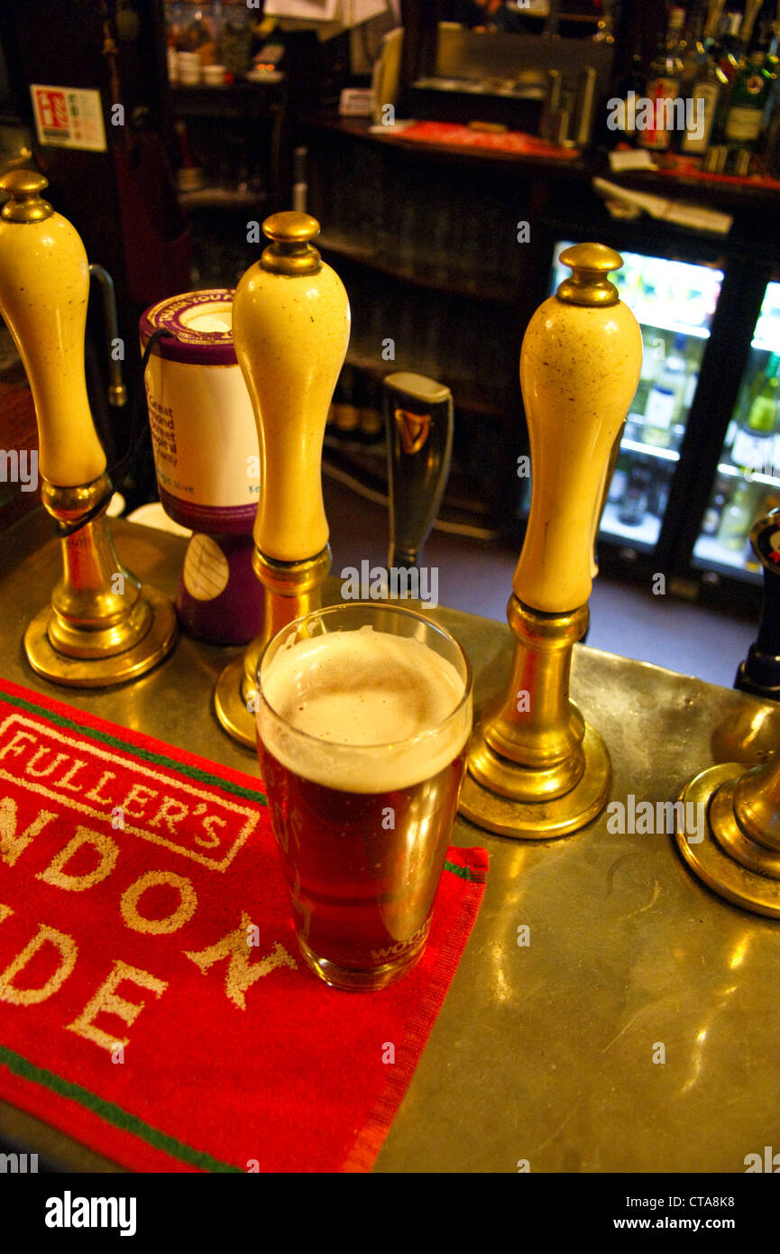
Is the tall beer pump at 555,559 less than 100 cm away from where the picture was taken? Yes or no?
yes
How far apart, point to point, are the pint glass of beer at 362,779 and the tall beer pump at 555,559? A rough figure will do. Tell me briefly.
About 15 cm apart.
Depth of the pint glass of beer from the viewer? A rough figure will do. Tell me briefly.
Estimated at 53 cm.
